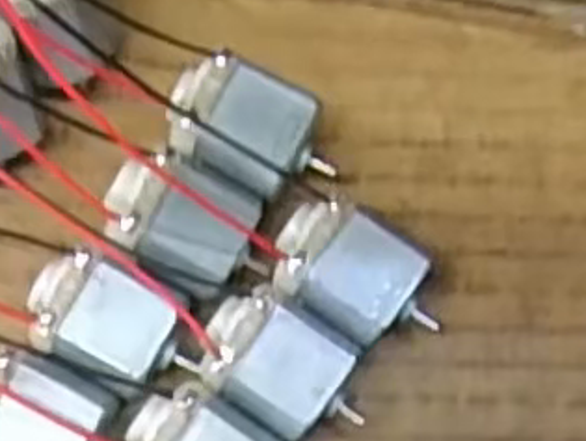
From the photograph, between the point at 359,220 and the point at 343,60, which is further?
the point at 343,60

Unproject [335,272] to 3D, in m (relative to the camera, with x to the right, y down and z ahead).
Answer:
(0.007, 0.008, 0.187)

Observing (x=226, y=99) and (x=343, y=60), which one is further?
(x=343, y=60)

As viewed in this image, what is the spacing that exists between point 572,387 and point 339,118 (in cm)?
6.2

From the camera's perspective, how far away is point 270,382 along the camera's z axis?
0.182 metres

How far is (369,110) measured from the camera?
0.210 meters

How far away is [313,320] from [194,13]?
0.204 ft

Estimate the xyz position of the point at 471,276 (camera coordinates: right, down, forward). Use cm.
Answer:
(3.1, 1.0, 20.4)

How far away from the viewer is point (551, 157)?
0.689 feet

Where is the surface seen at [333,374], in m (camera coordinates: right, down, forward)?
(0.006, 0.024, 0.183)

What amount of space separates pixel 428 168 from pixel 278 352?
47 mm

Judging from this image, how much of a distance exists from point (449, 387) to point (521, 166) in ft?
0.136

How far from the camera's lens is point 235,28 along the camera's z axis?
0.695 ft

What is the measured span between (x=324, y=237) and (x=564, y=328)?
0.047 metres

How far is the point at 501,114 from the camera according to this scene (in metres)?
0.211

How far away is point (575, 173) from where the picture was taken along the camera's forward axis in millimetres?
210

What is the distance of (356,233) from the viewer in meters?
0.188

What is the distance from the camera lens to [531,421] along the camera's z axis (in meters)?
0.198

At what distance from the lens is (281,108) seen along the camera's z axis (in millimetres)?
193

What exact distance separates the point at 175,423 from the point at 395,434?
0.040 meters

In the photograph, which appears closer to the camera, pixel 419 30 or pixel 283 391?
pixel 283 391
